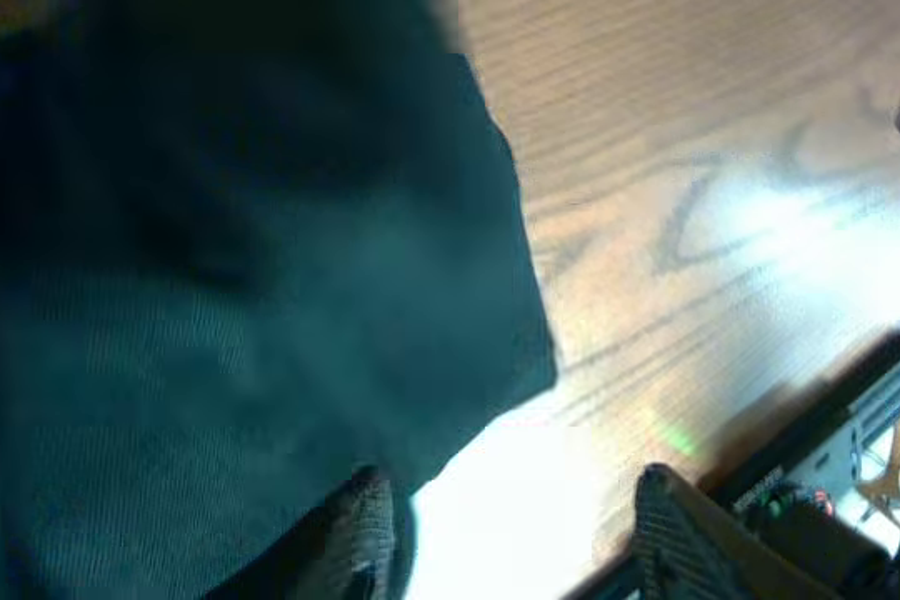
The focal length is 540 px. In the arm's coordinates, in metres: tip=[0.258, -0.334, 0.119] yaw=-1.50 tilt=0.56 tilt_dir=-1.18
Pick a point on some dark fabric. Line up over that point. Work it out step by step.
Dark fabric: pixel (157, 297)
Spot straight below the gripper: (345, 314)
Gap right in the picture ≈ -0.055 m
Gap up in the picture ≈ 0.015 m
Picture right, in the arm's axes = (cos(yaw), sin(yaw)) = (cos(-1.50), sin(-1.50)) = (0.071, -0.997)
Picture up, in the arm's axes = (-sin(yaw), cos(yaw)) = (0.997, 0.071)
Move = gap right * picture right + gap up * picture up = -0.055 * (0.071, -0.997) + 0.015 * (0.997, 0.071) = (0.011, 0.056) m
Target = tip + move = (0.258, -0.334) + (0.011, 0.056) = (0.269, -0.278) m
Distance to move = sqrt(0.011^2 + 0.056^2) = 0.057 m
Lined up already (within 0.02 m)? 0.057 >= 0.02, so no
